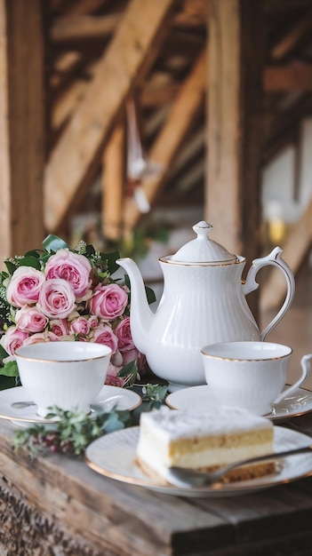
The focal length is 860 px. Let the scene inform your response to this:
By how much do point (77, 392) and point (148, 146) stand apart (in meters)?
8.12

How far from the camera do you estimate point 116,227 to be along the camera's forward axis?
18.2ft

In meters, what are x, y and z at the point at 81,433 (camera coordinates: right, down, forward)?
(-0.09, 0.19, 1.06)

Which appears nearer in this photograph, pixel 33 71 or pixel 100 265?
pixel 100 265

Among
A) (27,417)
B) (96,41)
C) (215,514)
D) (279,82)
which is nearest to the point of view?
(215,514)

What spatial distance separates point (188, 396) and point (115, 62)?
2.17 meters

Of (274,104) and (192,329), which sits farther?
(274,104)

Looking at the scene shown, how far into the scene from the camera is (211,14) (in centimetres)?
321

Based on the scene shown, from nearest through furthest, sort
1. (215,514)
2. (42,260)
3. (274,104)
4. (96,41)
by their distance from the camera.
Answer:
1. (215,514)
2. (42,260)
3. (96,41)
4. (274,104)

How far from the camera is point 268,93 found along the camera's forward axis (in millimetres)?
8336

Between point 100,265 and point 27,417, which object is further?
point 100,265

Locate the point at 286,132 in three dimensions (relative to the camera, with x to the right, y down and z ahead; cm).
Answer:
(150, -167, 990)

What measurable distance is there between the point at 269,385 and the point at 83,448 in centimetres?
25

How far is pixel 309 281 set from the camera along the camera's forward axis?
712cm

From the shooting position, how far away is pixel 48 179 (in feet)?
11.2

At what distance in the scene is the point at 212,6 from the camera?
3.21m

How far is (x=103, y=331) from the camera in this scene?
1365 millimetres

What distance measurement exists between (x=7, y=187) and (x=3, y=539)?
188cm

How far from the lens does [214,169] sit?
3.24 m

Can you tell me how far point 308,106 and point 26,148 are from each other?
21.9 feet

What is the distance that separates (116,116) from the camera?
10.6 ft

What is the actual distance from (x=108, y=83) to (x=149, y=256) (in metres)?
1.49

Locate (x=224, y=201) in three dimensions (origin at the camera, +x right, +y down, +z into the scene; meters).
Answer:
(0.26, -0.29, 3.25)
